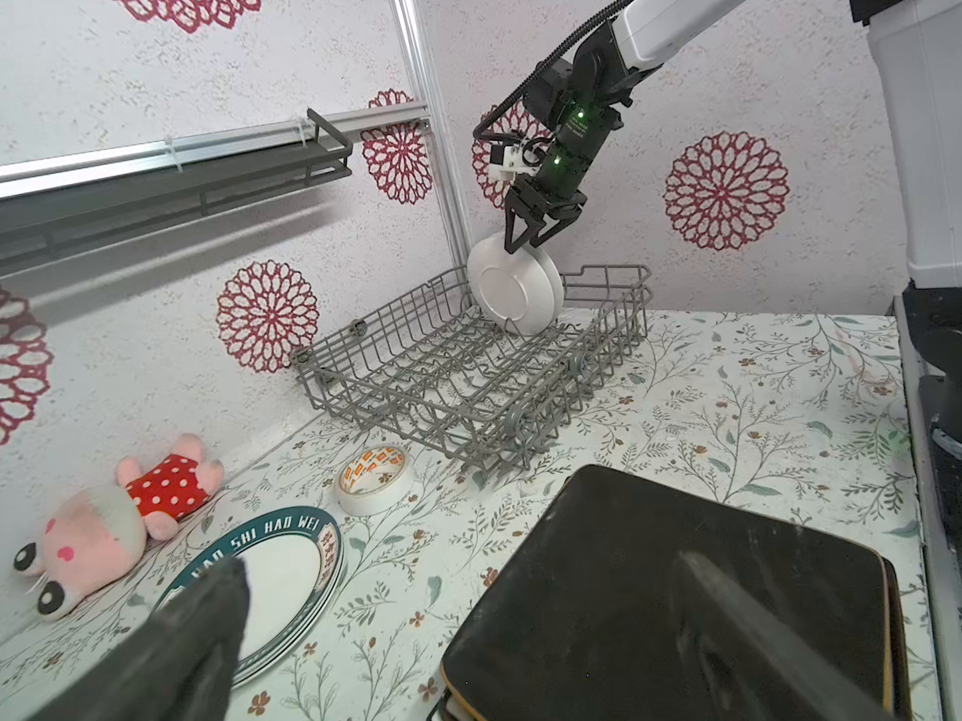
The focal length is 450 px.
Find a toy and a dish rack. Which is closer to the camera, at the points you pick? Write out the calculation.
Toy: pixel (88, 549), depth ≈ 48.3 cm
Dish rack: pixel (425, 372), depth ≈ 77.4 cm
Depths: 48.3 < 77.4
Closer: toy
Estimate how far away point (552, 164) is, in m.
0.57
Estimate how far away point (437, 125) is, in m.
0.95
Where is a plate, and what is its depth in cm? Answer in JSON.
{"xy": [284, 543], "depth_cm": 47.3}
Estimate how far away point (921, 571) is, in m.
0.31
